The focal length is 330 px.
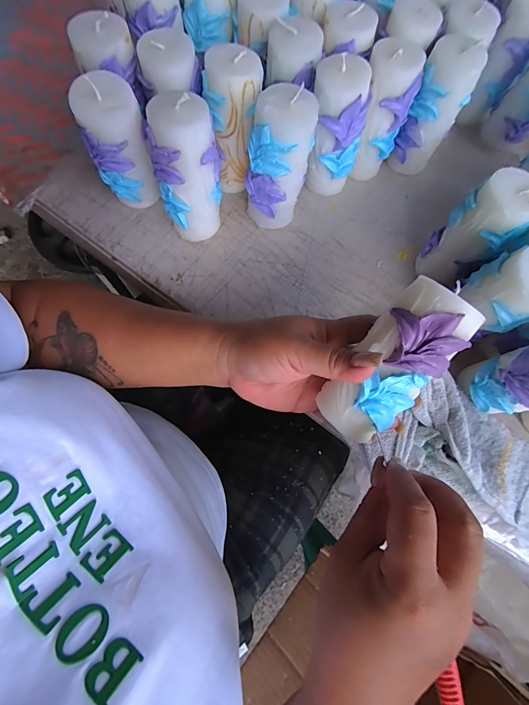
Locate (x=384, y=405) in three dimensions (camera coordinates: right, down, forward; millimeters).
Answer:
(75, 33, 205)

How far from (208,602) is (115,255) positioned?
0.308m

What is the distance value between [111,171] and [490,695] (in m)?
0.824

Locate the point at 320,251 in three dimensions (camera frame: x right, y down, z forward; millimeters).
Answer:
(59, -106, 342)

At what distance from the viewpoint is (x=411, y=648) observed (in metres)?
0.144

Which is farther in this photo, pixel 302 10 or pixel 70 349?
pixel 302 10

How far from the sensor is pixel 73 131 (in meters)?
0.353

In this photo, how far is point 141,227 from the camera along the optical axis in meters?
0.340

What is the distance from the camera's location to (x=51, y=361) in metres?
0.259

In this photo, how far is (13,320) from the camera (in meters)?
0.240

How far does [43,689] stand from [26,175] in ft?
1.370

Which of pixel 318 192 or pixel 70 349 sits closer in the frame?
pixel 70 349

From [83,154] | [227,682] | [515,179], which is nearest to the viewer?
[227,682]

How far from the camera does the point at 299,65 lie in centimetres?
27.9

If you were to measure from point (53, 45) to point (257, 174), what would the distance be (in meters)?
0.332

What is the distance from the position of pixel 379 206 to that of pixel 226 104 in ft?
0.625

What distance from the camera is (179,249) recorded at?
33.6cm

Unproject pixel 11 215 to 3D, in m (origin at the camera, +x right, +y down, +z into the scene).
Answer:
(-0.867, -0.471, 1.122)

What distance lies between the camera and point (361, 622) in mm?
152

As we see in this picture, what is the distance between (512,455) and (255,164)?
336 mm

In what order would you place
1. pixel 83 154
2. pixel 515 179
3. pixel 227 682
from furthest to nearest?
pixel 83 154, pixel 515 179, pixel 227 682

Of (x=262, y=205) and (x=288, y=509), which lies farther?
(x=288, y=509)

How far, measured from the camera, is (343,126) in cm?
28.9
